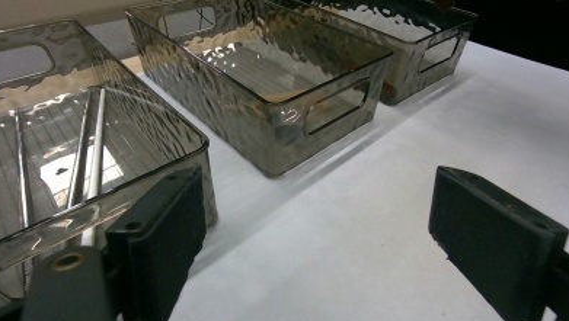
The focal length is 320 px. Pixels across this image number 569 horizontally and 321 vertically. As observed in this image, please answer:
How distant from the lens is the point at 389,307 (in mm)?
194

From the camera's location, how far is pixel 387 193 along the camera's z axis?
0.866ft

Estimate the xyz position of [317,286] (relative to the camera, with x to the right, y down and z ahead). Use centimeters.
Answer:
(2.2, 8.2, 20.3)

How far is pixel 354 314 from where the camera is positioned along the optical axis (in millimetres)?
190

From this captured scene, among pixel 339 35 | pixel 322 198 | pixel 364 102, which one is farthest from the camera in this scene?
pixel 339 35

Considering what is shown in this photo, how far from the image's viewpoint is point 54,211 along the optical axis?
24.0cm

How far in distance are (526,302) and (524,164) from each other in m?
0.293

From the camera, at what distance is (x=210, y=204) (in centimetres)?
22.0

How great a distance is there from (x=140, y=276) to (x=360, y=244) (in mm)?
186

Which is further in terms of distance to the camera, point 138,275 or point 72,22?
point 72,22

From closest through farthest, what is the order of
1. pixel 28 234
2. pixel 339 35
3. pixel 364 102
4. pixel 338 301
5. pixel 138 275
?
pixel 138 275 < pixel 28 234 < pixel 338 301 < pixel 364 102 < pixel 339 35

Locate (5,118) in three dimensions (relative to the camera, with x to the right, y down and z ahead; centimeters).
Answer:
(-28.1, -4.2, 32.5)

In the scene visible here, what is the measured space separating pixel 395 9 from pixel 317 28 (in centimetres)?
18.3

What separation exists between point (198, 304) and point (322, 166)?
15.2cm

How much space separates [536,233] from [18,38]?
411 millimetres

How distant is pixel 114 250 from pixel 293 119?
0.616 feet

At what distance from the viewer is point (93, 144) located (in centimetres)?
29.6

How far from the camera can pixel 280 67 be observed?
16.60 inches

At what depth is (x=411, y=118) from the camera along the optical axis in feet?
1.138

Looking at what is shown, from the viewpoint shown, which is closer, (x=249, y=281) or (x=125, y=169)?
(x=249, y=281)

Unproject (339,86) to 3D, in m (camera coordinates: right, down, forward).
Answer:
(0.046, -0.061, 0.259)

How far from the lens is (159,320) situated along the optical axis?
69 millimetres

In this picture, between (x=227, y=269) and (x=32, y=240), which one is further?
(x=227, y=269)
